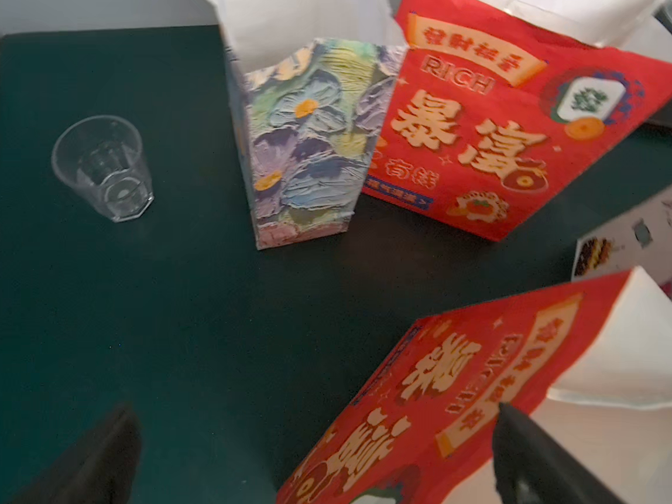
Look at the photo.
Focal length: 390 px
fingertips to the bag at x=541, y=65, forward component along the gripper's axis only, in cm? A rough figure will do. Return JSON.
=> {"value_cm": 24}
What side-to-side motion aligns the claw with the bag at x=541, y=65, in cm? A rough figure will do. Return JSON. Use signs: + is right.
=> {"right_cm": 17}
